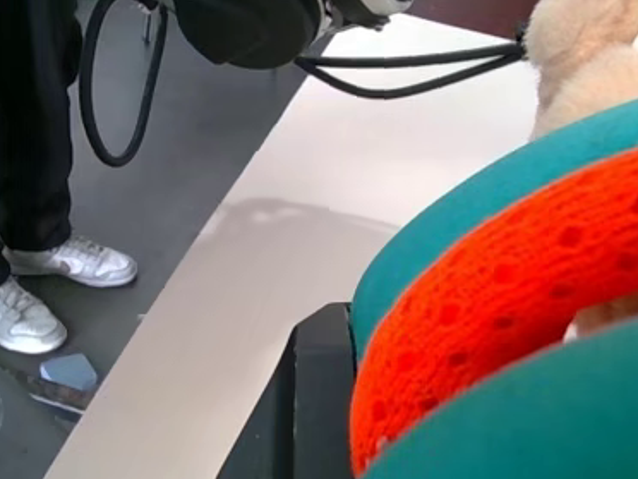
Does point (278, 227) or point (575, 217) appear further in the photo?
point (278, 227)

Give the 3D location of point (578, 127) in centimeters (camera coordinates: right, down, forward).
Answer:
(2.3, -1.0, 6.1)

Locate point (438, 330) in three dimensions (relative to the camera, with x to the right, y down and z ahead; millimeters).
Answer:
(11, 8, 62)

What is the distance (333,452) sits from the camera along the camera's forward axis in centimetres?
6.4

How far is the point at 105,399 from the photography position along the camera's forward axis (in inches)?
12.28

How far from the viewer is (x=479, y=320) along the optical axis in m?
0.061

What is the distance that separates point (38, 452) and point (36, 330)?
659 mm

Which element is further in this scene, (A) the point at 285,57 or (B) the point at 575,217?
(A) the point at 285,57

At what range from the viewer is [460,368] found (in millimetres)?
62

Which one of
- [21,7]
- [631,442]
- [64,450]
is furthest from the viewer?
[21,7]

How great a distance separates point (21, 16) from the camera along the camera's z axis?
893 millimetres

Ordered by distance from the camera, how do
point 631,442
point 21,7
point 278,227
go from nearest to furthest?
1. point 631,442
2. point 278,227
3. point 21,7

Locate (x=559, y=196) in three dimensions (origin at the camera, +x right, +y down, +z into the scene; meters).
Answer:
(0.021, -0.004, 0.059)

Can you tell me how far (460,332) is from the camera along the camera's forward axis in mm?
61

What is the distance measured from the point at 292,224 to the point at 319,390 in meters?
0.342

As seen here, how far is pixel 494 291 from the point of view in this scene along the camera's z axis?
60 mm

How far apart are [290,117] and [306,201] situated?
0.093 meters

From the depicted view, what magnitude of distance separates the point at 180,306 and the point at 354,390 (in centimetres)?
29.8

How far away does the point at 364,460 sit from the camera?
0.208 ft

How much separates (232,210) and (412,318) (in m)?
0.354

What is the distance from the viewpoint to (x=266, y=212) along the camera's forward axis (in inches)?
16.36

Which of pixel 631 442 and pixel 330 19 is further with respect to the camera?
pixel 330 19
